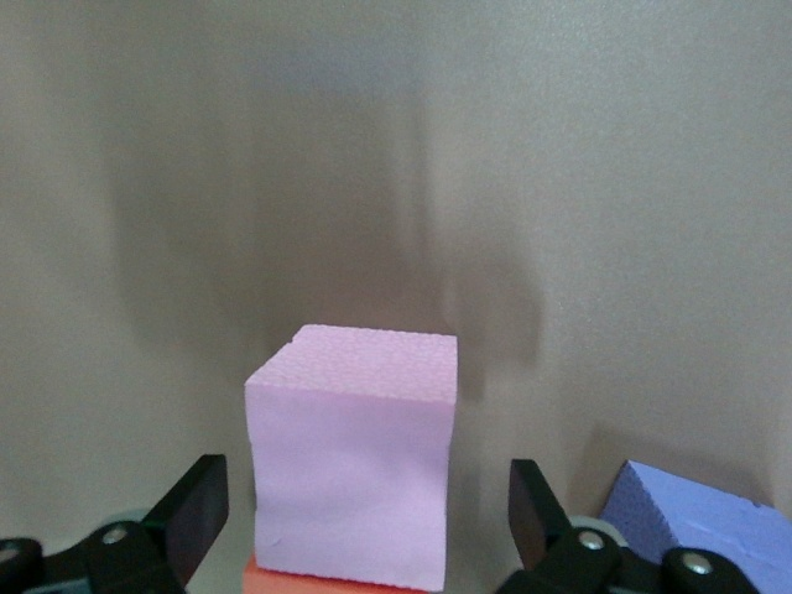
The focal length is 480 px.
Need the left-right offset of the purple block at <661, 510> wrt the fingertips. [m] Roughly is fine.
Right: 0.10 m.
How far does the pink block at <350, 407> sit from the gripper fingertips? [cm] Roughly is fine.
5 cm.
